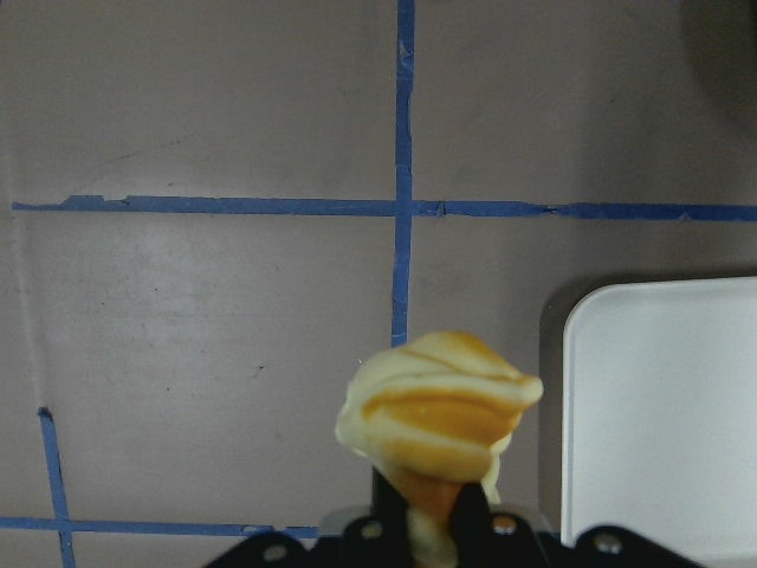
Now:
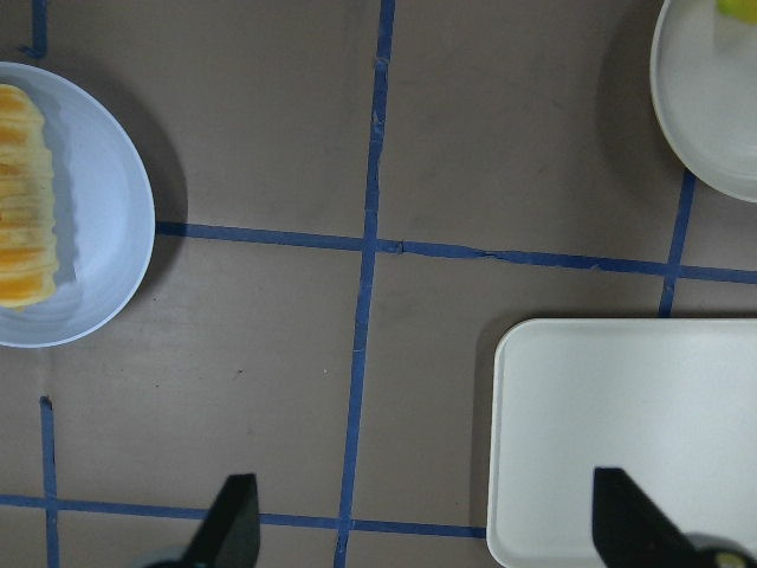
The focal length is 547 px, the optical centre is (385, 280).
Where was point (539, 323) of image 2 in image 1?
[618, 290]
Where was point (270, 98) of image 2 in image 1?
[271, 35]
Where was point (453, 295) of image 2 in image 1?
[509, 262]
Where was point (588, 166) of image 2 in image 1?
[672, 89]
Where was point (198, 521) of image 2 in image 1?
[227, 538]
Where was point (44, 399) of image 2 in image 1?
[43, 410]
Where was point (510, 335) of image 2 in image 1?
[582, 307]
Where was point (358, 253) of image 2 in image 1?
[391, 219]
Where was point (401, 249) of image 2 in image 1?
[443, 210]
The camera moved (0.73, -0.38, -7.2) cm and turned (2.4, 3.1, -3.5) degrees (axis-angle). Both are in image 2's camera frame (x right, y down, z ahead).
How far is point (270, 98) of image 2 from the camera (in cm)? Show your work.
Match in image 1: (271, 35)
Lens distortion: small
Corrected for the turn = (271, 35) rotated by (-2.4, -3.1, 3.5) degrees = (257, 52)
Disparity in y = 52 - 98 = -46 px
Pixels from centre = 52 - 280 = -228 px
Depth = (focal length * move down - pixels from centre * move ahead) / disparity = (547 * (-0.38) - (-228) * (-7.2)) / (-46) = (-207.86 - 1641.6) / (-46) = -1849.46 / (-46) = 40.2 cm
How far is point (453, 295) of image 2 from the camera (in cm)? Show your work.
Match in image 1: (509, 262)
Lens distortion: small
Corrected for the turn = (509, 262) rotated by (-2.4, -3.1, 3.5) degrees = (478, 292)
Disparity in x = 478 - 453 = 25 px
Pixels from centre = 478 - 385 = 93 px
Depth = (focal length * move right - pixels from centre * move ahead) / disparity = (547 * 0.73 - 93 * (-7.2)) / 25 = (399.31 - (-669.6)) / 25 = 1068.91 / 25 = 42.8 cm
